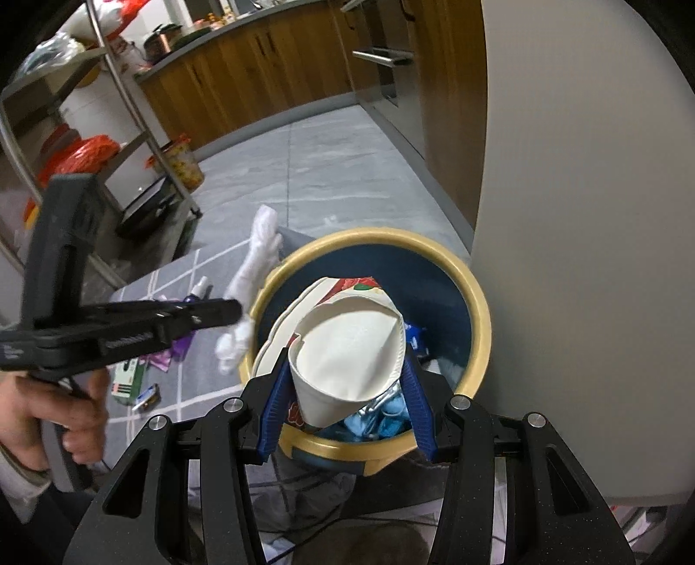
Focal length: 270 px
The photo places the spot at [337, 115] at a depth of 1323mm.
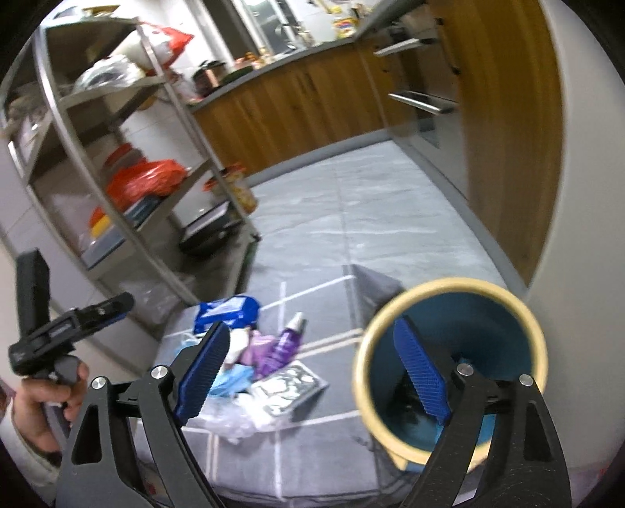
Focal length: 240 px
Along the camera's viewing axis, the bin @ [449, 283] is 308mm out.
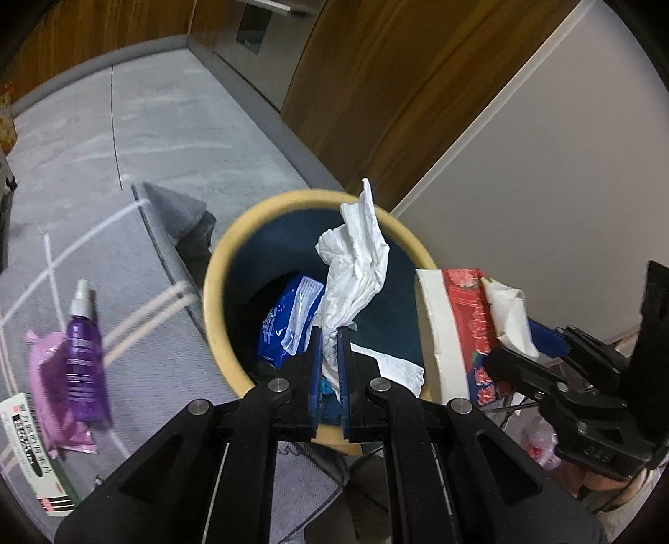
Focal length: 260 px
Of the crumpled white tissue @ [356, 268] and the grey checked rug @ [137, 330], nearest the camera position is the crumpled white tissue.
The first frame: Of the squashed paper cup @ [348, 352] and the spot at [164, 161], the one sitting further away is the spot at [164, 161].
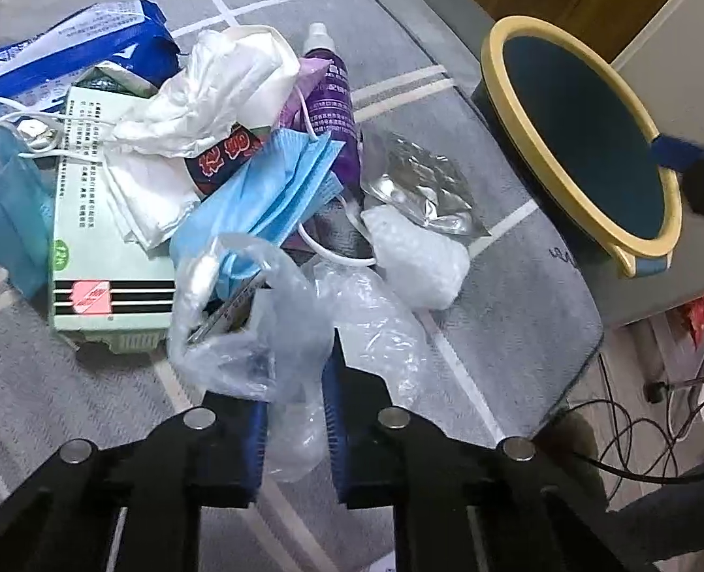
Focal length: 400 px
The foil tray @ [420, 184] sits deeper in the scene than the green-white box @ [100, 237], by 46mm.
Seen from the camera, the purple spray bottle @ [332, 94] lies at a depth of 207mm.
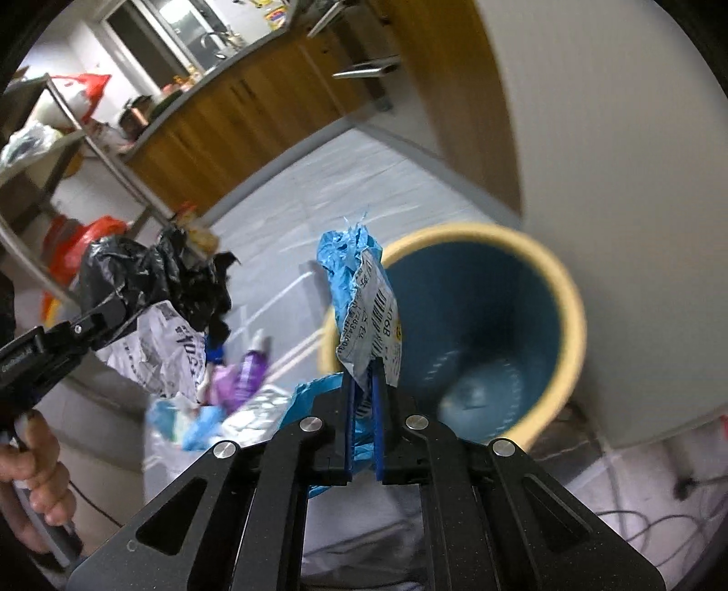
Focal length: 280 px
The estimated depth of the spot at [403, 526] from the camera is 186mm.
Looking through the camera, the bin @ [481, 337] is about 424mm away.
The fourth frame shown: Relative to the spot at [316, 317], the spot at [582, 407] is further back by 406mm.
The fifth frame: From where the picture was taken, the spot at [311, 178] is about 1235mm away.
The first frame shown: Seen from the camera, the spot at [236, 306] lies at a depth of 178mm.
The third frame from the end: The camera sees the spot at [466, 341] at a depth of 125mm.
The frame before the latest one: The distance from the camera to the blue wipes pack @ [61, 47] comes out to 160mm.
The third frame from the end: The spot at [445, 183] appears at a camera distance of 265mm.
